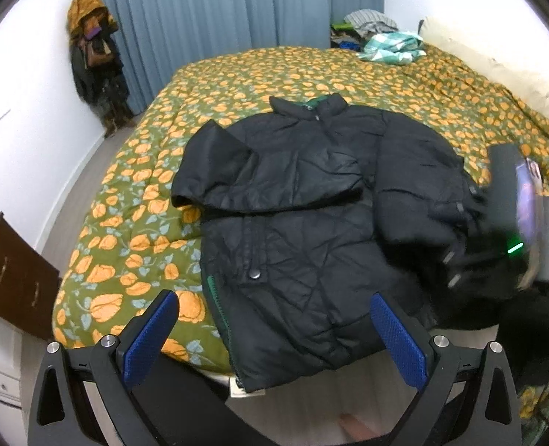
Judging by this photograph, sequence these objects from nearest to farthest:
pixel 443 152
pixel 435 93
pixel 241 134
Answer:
1. pixel 443 152
2. pixel 241 134
3. pixel 435 93

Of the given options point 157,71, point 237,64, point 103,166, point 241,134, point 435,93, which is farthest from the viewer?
point 157,71

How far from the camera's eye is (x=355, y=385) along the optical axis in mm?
542

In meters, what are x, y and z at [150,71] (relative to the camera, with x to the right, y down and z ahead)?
(-1.470, -1.810, 1.960)

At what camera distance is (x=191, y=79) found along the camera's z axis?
0.971m

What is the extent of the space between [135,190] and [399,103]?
0.919 metres

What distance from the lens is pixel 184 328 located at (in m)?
0.219

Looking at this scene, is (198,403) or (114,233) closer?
(198,403)

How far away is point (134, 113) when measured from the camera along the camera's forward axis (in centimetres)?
223.4

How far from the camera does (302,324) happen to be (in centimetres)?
20.9

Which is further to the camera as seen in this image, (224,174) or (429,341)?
(224,174)

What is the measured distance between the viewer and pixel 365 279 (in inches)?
8.68

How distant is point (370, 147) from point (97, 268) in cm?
55.4

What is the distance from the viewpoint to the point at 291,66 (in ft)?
3.218

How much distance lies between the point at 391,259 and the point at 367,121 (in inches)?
16.31

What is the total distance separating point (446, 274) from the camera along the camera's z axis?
19.7 cm

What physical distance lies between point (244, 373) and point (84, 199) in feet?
6.157

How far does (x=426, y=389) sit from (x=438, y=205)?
249mm

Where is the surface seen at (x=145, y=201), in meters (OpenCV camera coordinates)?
(-0.263, -0.045, 0.412)

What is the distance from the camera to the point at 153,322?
3.27 inches

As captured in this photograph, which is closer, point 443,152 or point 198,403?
point 198,403

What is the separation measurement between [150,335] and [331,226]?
235 millimetres

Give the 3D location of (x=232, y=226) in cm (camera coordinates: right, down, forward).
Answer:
(-5.6, 0.5, 30.6)
